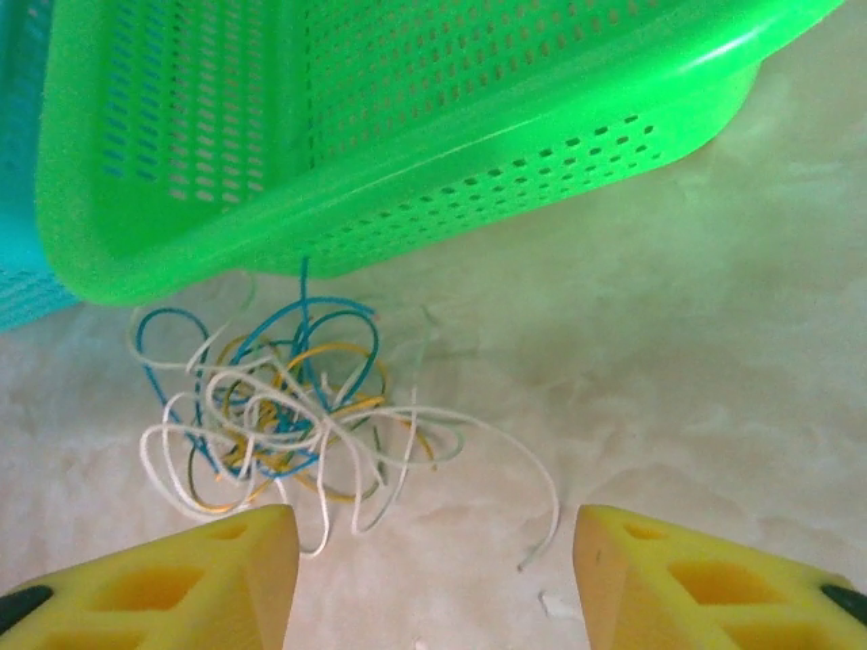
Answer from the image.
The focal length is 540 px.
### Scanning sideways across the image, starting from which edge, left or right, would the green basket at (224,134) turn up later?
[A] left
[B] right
B

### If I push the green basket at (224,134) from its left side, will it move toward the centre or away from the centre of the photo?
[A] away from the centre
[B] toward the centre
B

